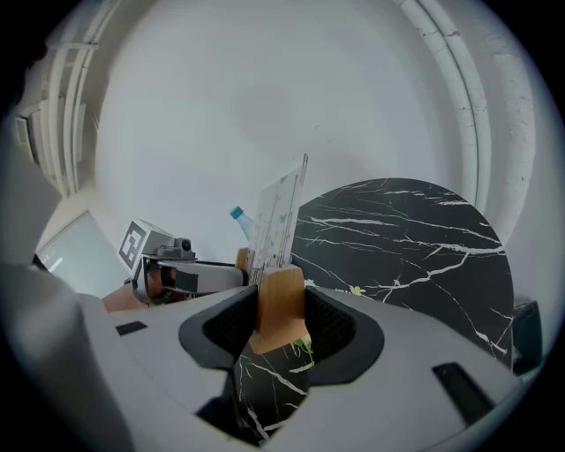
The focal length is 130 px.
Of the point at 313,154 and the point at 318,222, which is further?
the point at 313,154

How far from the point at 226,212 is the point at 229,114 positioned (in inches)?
20.81

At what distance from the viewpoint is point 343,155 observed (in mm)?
511

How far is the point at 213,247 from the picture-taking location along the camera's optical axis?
3.236 feet

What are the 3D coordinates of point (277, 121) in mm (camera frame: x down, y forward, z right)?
(-429, 480, -20)

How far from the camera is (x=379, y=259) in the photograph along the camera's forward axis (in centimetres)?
23.3

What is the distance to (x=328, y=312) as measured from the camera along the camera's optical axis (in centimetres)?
7.3

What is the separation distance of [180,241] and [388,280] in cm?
35.6

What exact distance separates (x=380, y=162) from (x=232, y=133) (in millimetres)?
681

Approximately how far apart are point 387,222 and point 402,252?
98mm

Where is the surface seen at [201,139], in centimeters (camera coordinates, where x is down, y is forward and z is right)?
(-42.6, 55.2, -41.1)

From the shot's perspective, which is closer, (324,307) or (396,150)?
(324,307)

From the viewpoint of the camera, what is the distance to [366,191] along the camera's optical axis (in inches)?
16.99

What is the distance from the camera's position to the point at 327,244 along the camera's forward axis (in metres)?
0.37

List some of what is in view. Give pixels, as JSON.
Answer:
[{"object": "panel", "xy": [278, 217]}]

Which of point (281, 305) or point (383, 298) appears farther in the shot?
point (383, 298)

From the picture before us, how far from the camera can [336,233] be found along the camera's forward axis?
373mm

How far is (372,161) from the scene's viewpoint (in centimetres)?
49.4
